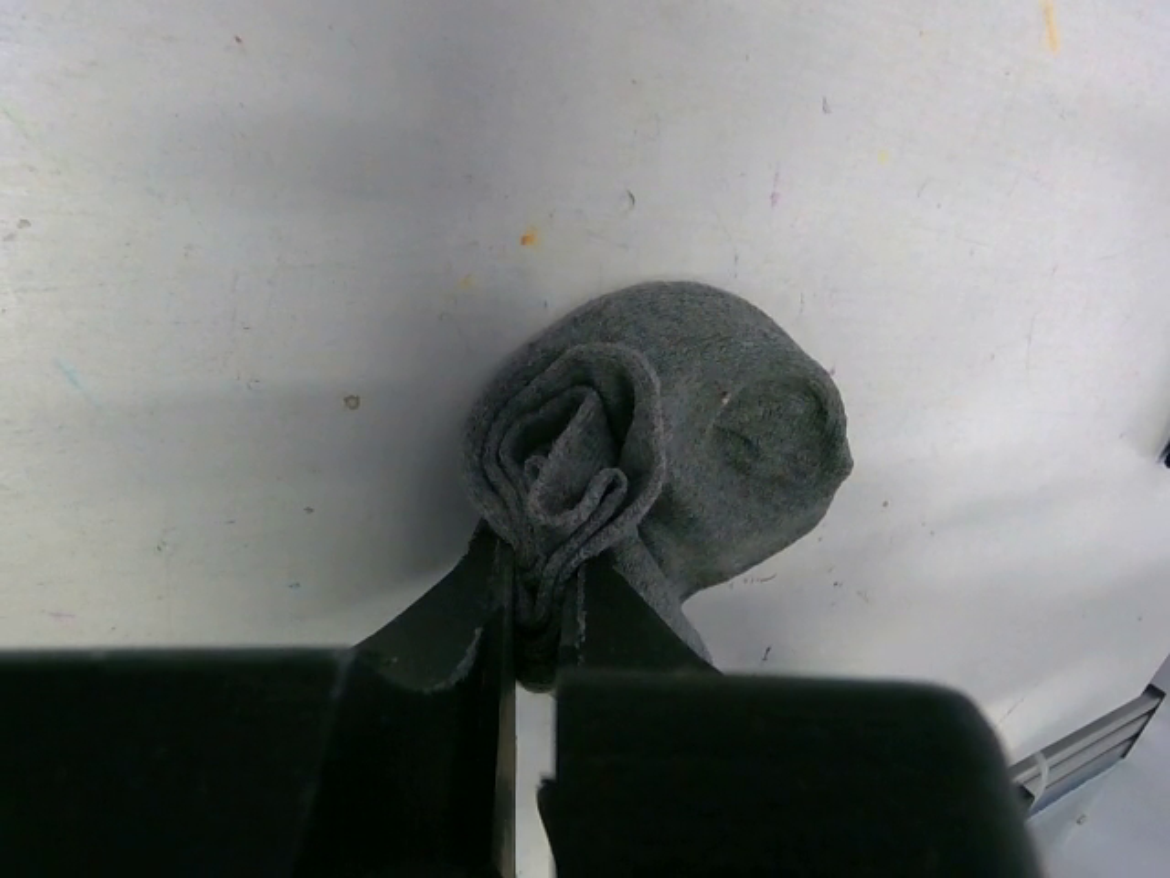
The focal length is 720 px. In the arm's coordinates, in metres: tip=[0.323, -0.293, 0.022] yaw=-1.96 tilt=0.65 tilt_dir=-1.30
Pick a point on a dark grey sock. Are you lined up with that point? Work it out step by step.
Dark grey sock: at (664, 434)
Where the gripper would land if it went straight down: (527, 500)
Gap right in the image: about 0.014 m
Gap up in the image: about 0.025 m
Image right, in the arm's axes = (cos(yaw), sin(yaw)) = (cos(-1.96), sin(-1.96)) = (-0.379, -0.925)
Image up, in the arm's axes = (-sin(yaw), cos(yaw)) = (0.925, -0.379)
Move = gap right * image right + gap up * image up = 0.014 * (-0.379, -0.925) + 0.025 * (0.925, -0.379) = (0.018, -0.022) m
New position = tip + move = (0.323, -0.293) + (0.018, -0.022) = (0.341, -0.315) m
Length of the move = sqrt(0.018^2 + (-0.022)^2) = 0.028 m
Lined up (within 0.02 m)? 0.028 >= 0.02, so no
